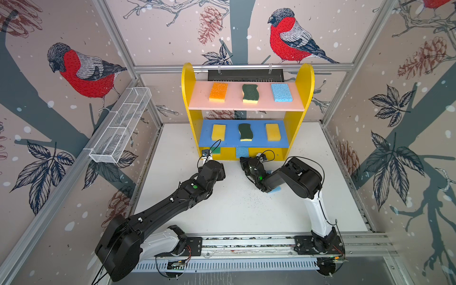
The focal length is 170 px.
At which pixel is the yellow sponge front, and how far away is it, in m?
(273, 133), 0.962 m
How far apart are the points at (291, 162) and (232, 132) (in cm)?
42.2
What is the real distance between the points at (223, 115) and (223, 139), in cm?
35.3
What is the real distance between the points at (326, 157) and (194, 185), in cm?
83.8
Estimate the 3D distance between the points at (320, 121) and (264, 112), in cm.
42.1
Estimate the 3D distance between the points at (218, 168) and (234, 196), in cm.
33.3
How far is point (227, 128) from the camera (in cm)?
100.3
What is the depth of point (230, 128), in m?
0.997
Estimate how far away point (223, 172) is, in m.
0.769
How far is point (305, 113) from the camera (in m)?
0.740
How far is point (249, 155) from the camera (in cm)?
103.8
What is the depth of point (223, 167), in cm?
76.0
